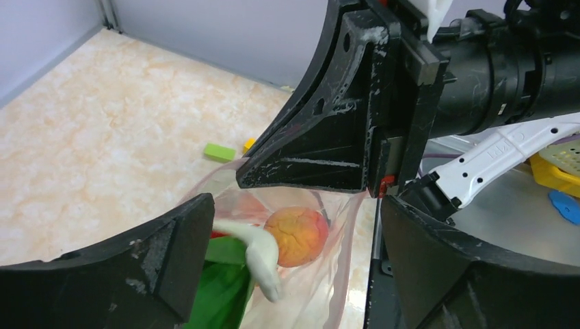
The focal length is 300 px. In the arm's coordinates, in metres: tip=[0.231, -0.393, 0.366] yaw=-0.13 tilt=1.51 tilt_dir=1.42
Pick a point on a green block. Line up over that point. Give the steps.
Green block: at (220, 153)
Where the gripper would land: (268, 273)
Gap right in the picture: about -0.081 m
Gap up in the picture: about 0.270 m
Picture right, in the arm's axes = (cos(yaw), sin(yaw)) = (cos(-0.13), sin(-0.13)) = (0.992, -0.130)
Picture up, in the arm's axes = (-sin(yaw), cos(yaw)) = (0.130, 0.992)
Move = gap right * picture right + gap up * picture up = -0.081 * (0.992, -0.130) + 0.270 * (0.130, 0.992) = (-0.045, 0.278) m
New position = tip + move = (0.231, -0.393) + (-0.045, 0.278) = (0.186, -0.115) m
Distance to move = sqrt((-0.045)^2 + 0.278^2) = 0.282 m
Already lined up (within 0.02 m)? 0.282 >= 0.02, so no
